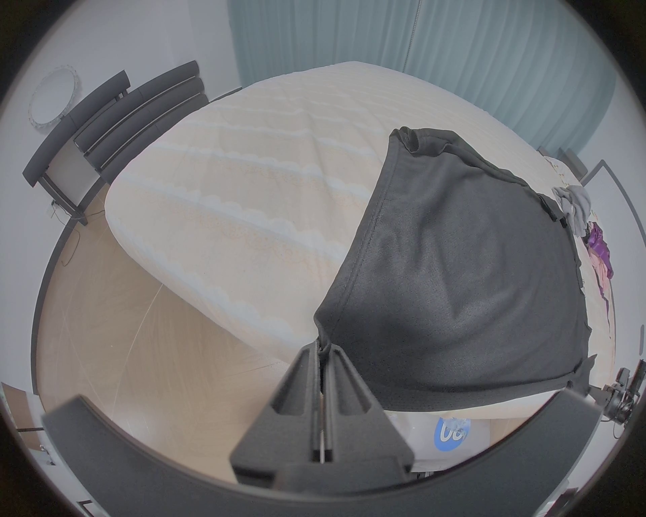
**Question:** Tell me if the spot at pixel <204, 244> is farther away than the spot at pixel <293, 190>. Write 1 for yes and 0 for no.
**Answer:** 0

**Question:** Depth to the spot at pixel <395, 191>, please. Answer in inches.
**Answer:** Maybe 6.7 in.

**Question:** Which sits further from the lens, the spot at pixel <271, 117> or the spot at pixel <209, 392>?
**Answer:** It's the spot at pixel <209, 392>.

